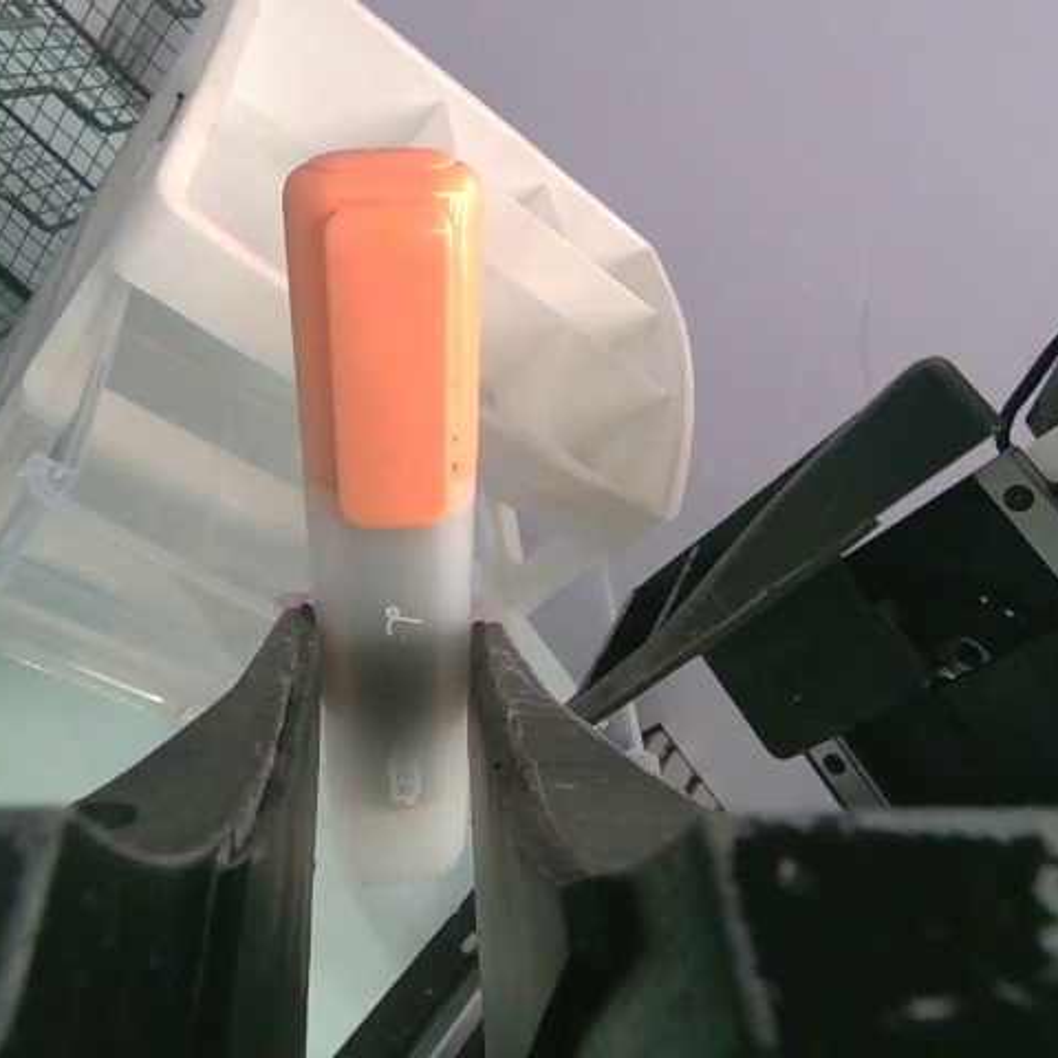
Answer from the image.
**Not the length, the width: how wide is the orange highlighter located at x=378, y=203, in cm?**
2.2

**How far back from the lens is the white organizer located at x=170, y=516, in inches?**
13.7

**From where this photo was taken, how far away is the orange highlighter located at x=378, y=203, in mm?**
106

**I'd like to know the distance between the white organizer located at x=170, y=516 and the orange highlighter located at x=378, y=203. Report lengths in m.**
0.259

